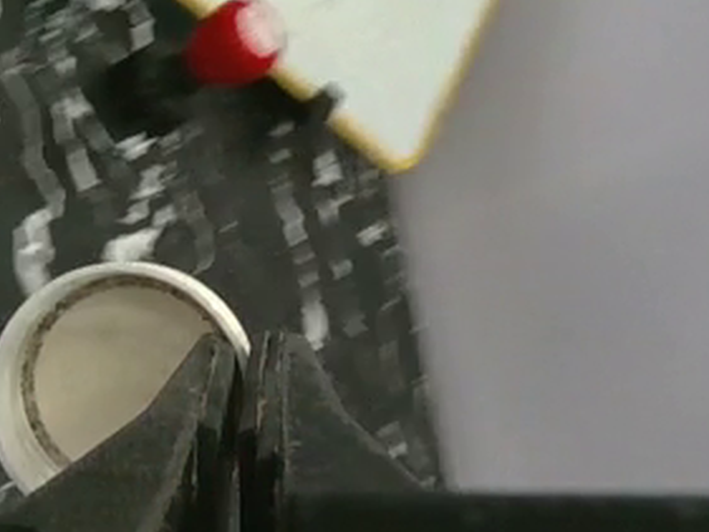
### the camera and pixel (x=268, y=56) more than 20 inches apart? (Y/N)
N.

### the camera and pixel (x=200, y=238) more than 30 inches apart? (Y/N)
N.

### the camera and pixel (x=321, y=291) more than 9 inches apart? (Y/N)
Y.

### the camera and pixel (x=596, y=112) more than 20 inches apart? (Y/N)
Y.

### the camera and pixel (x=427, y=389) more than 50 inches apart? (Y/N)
N.

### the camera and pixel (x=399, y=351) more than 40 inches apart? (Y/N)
N.

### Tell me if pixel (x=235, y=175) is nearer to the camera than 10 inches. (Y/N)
N.

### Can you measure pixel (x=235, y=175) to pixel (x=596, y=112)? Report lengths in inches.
9.8

